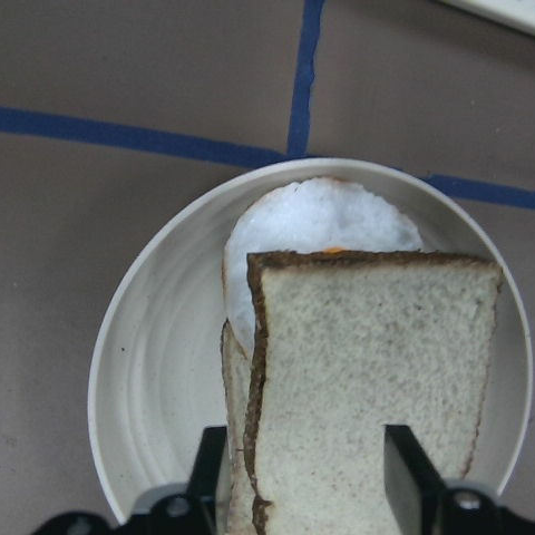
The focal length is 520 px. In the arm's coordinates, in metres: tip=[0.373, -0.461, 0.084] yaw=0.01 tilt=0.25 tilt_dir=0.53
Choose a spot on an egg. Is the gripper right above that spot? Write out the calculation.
Egg: pixel (328, 214)
Spot straight below the gripper: (276, 419)
Error right in the image ≈ 0.029 m
Error up in the image ≈ 0.080 m
Image right, in the arm's axes = (cos(yaw), sin(yaw)) = (cos(0.01), sin(0.01)) = (1.000, 0.010)
Image up, in the arm's axes = (-sin(yaw), cos(yaw)) = (-0.010, 1.000)
Move = error right × image right + error up × image up = 0.029 × (1.000, 0.010) + 0.080 × (-0.010, 1.000) = (0.028, 0.080) m
Target = tip + move = (0.373, -0.461) + (0.028, 0.080) = (0.401, -0.381) m
Length of the move = √(0.028² + 0.080²) = 0.085 m
Lined up (within 0.02 m)? 0.085 ≥ 0.02, so no
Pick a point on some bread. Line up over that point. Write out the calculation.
Bread: pixel (372, 340)
Spot straight below the gripper: (276, 419)
Error right in the image ≈ 0.038 m
Error up in the image ≈ 0.029 m
Image right, in the arm's axes = (cos(yaw), sin(yaw)) = (cos(0.01), sin(0.01)) = (1.000, 0.010)
Image up, in the arm's axes = (-sin(yaw), cos(yaw)) = (-0.010, 1.000)
Move = error right × image right + error up × image up = 0.038 × (1.000, 0.010) + 0.029 × (-0.010, 1.000) = (0.038, 0.029) m
Target = tip + move = (0.373, -0.461) + (0.038, 0.029) = (0.411, -0.432) m
Length of the move = √(0.038² + 0.029²) = 0.048 m
Lined up already (within 0.02 m)? 0.048 ≥ 0.02, so no
